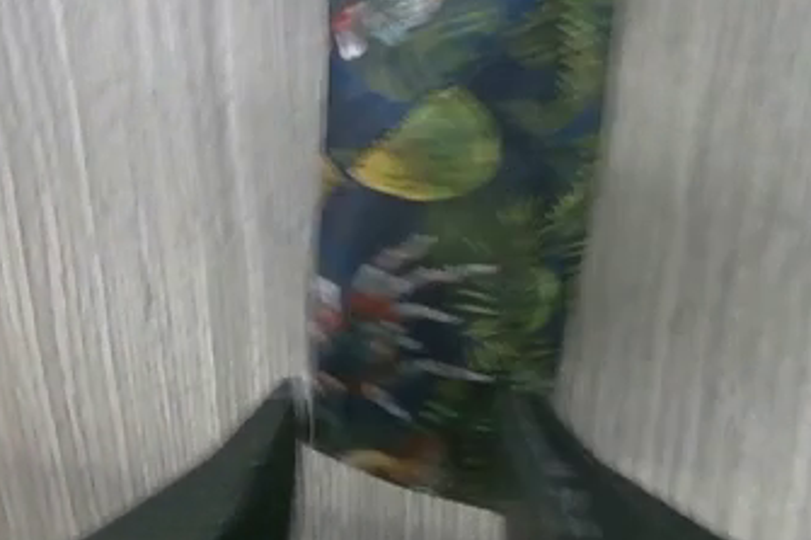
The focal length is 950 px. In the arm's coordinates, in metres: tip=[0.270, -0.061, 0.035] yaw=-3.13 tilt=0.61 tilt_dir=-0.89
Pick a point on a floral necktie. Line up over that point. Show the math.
Floral necktie: pixel (463, 66)
Going straight down, the gripper lands at: (409, 405)
Gap right in the image ≈ 0.006 m
Gap up in the image ≈ 0.051 m
Image right, in the arm's axes = (cos(yaw), sin(yaw)) = (cos(-3.13), sin(-3.13)) = (-1.000, -0.012)
Image up, in the arm's axes = (-sin(yaw), cos(yaw)) = (0.012, -1.000)
Move = gap right × image right + gap up × image up = 0.006 × (-1.000, -0.012) + 0.051 × (0.012, -1.000) = (-0.005, -0.051) m
Goal = tip + move = (0.270, -0.061) + (-0.005, -0.051) = (0.265, -0.112) m
Distance to move = √((-0.005)² + (-0.051)²) = 0.051 m
Lined up to begin with (within 0.02 m)? 0.051 ≥ 0.02, so no
